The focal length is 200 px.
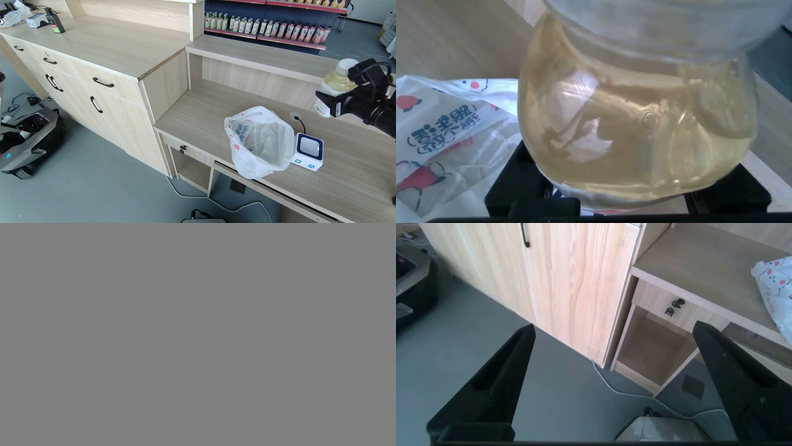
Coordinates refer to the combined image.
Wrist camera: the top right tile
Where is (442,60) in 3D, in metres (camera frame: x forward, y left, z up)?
(0.416, 0.314, 0.103)

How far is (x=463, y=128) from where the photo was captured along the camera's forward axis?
1.130 feet

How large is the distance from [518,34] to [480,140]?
309mm

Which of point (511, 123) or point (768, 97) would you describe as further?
point (511, 123)

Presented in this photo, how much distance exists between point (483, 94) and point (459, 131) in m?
0.076

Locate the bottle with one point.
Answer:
(636, 118)

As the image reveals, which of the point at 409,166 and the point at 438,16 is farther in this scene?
the point at 438,16

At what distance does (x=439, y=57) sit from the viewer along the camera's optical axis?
1.366 feet

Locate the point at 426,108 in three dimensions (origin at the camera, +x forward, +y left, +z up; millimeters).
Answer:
(326, 273, 2)

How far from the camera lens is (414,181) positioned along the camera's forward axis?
0.976 feet

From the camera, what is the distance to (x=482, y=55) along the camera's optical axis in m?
0.459

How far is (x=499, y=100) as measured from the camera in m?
0.384

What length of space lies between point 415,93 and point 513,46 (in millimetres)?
252

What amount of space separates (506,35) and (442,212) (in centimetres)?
41.1

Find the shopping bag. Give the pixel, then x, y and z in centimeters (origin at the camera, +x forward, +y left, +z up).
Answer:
(446, 143), at (32.5, 23.9, -5.4)

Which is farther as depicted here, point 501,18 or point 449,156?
point 501,18

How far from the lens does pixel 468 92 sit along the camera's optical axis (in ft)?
1.167

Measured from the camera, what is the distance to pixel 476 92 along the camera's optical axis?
36.0 centimetres

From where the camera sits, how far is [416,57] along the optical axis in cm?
39.8
